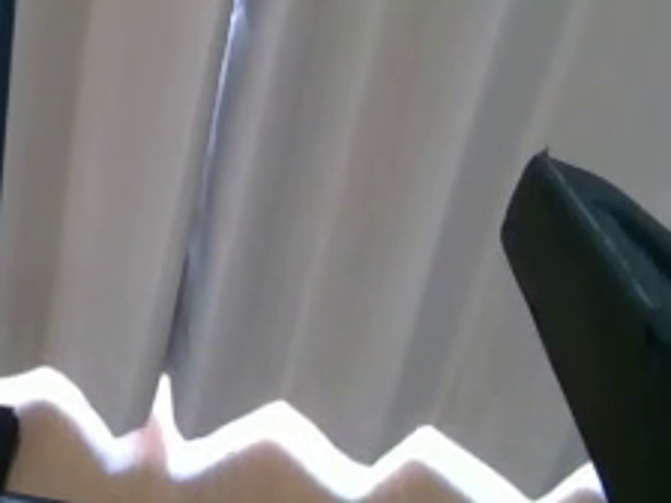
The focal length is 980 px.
### The spot at (372, 160) is how far from the camera? Answer in a sentence.
The scene depth at the spot at (372, 160) is 91.0 cm.

### From the camera, how far is the spot at (184, 94)? Answer in a sentence.
In this image, the depth of the spot at (184, 94) is roughly 82.8 cm.

### Give me the depth of the spot at (178, 435). Answer in a sentence.
The scene depth at the spot at (178, 435) is 105.9 cm.

### Compute the depth of the spot at (301, 438) in camera coordinates. Answer in a sentence.
The spot at (301, 438) lies at roughly 109.6 cm from the camera.

### Checking: how far is the spot at (58, 393) from my camera right now? Answer in a sentence.
Measured from the camera, the spot at (58, 393) is 105.8 cm away.

